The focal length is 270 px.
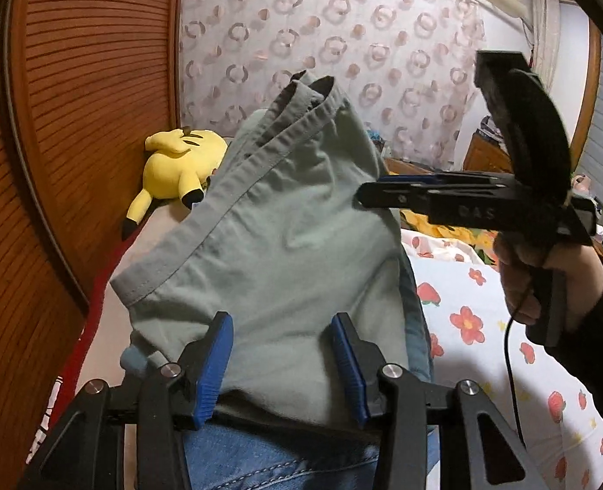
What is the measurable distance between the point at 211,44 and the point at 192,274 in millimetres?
1907

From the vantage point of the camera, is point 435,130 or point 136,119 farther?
point 435,130

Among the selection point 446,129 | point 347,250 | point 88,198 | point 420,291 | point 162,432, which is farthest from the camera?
point 446,129

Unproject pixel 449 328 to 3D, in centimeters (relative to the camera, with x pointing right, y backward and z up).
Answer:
(15.9, -24.5, -8.6)

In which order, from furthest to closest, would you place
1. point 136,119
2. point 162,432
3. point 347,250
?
point 136,119 > point 347,250 > point 162,432

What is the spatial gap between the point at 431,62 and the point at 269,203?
198.8cm

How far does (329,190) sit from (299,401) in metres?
0.113

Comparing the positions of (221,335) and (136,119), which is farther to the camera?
(136,119)

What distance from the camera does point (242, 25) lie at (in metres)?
1.268

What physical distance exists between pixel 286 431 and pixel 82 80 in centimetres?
63.2

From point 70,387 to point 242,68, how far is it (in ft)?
6.056

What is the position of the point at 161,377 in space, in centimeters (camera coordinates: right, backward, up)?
(-4.0, -6.4, -3.9)

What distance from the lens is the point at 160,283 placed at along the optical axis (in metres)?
0.093

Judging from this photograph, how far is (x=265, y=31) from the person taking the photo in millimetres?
1309

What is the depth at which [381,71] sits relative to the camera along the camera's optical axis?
1476mm

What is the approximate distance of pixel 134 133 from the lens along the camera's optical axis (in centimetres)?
59.0

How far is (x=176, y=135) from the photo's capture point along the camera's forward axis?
0.701m

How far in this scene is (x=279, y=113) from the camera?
0.145 meters

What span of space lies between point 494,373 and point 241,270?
27.6 centimetres

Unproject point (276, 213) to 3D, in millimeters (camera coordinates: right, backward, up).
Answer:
(-13, -135, 16)

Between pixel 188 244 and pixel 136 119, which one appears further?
pixel 136 119

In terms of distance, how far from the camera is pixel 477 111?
1545mm

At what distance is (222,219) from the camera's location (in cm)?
11.9
